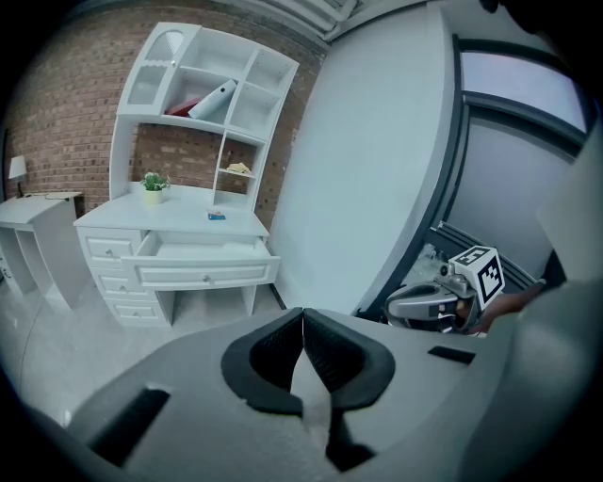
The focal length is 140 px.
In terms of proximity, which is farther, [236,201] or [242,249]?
[236,201]

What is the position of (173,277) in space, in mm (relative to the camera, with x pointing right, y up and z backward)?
(-450, -139, -400)

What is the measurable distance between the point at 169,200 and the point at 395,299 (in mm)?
1213

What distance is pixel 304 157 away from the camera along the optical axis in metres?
1.054

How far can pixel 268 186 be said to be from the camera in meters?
1.305

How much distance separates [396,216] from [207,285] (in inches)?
31.43

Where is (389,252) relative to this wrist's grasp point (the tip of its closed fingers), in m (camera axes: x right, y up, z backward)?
(0.356, -0.006, -0.415)

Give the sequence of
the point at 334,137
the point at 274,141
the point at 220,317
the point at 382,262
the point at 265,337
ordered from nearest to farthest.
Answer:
the point at 265,337, the point at 382,262, the point at 334,137, the point at 220,317, the point at 274,141

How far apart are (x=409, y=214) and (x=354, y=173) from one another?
1.162 feet

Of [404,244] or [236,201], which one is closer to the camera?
[404,244]

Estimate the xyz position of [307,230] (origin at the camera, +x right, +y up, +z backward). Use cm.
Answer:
(5.1, 5.7, -98.4)

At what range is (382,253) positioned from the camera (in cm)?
55.5

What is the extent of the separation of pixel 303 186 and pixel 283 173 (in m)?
0.405

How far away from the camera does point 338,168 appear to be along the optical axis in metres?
0.772

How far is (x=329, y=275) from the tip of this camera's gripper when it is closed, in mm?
727

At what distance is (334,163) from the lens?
80.2cm

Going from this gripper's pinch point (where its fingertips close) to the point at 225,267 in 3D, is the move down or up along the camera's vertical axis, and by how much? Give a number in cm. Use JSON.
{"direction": "down", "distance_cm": 6.0}

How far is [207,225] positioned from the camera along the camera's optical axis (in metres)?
0.623

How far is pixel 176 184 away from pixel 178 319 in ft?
3.419

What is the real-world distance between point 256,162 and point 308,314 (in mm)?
1125

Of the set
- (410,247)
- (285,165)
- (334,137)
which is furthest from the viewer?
(285,165)

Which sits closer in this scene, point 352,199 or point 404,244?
point 404,244

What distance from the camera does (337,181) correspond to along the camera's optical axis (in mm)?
777

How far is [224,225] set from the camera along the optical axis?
0.680 m

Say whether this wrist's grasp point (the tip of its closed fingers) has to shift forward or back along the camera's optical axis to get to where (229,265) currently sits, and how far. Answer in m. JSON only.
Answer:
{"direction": "forward", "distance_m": 0.398}

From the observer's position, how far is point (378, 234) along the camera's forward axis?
574mm

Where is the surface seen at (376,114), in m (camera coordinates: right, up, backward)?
(0.394, 0.643, -0.545)
